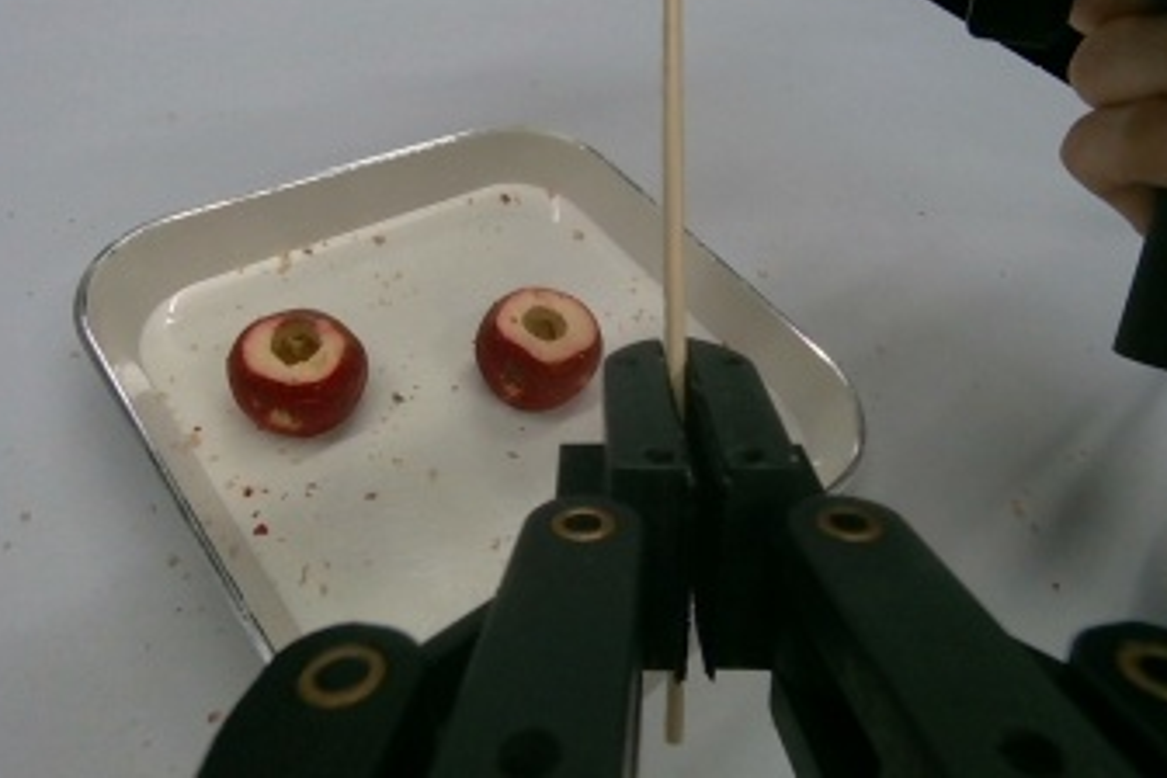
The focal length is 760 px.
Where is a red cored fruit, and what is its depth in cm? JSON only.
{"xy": [300, 359], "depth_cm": 16.9}
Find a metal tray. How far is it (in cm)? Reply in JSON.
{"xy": [356, 526], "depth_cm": 16.1}
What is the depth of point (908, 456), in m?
0.213
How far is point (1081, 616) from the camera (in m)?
0.190
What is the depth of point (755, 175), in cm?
28.9
